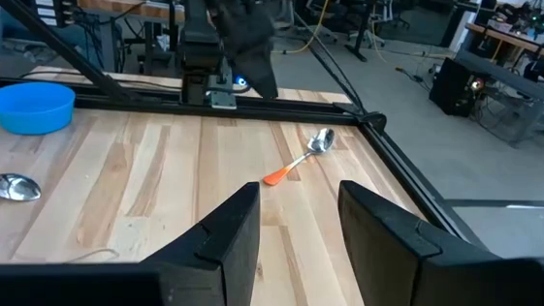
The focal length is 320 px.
depth at point (508, 220)	2.0 m
depth of point (140, 31)	2.7 m
point (420, 159) camera depth	2.4 m
farther one between point (373, 118) and point (148, 54)	point (148, 54)
less depth (point (406, 290) vs point (523, 45))	point (406, 290)
real distance point (508, 220) to point (373, 118)	1.9 m
